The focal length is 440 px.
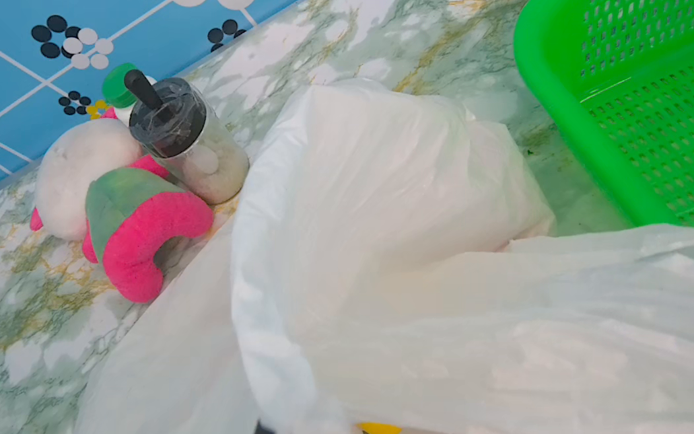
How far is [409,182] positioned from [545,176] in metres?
0.208

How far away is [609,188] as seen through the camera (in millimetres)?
260

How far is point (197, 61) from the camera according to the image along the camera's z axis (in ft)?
1.797

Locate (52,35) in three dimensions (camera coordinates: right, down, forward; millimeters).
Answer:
(-335, -194, 445)

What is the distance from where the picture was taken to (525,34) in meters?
0.304

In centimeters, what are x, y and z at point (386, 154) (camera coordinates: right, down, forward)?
(1.5, -2.4, 18.2)

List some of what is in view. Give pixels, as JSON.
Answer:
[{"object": "plastic bag", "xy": [409, 234]}]

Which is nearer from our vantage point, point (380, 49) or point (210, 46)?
point (380, 49)

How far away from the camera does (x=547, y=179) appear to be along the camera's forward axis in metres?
0.362

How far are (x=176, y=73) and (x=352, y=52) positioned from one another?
24.7 centimetres

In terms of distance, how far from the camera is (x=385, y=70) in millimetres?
438

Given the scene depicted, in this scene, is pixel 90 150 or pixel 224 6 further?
pixel 224 6

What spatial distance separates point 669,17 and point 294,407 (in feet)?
1.309

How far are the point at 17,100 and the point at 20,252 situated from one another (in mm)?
175

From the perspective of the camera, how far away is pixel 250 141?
0.445 meters

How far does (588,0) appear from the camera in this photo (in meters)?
0.320

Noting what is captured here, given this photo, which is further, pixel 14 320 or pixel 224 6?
pixel 224 6

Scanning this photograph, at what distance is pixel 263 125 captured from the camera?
0.449 metres
